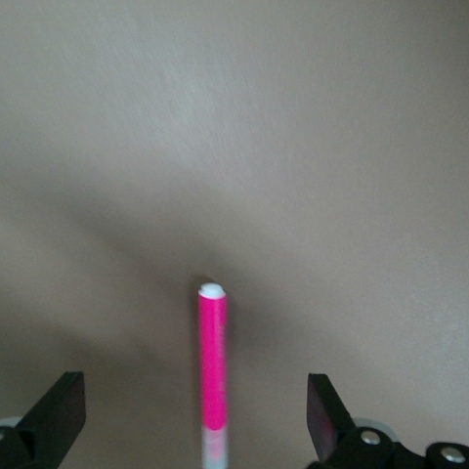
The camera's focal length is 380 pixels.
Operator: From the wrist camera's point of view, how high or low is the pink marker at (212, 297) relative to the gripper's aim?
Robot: I'd say 2.4 centimeters up.
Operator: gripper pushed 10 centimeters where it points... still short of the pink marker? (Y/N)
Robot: N.
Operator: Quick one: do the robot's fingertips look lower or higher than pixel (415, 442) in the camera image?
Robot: The robot's fingertips are higher in the camera image.
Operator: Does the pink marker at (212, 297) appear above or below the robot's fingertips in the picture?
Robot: In the picture, the pink marker at (212, 297) is above the robot's fingertips.
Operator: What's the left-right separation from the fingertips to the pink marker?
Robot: Around 0.5 centimeters right.
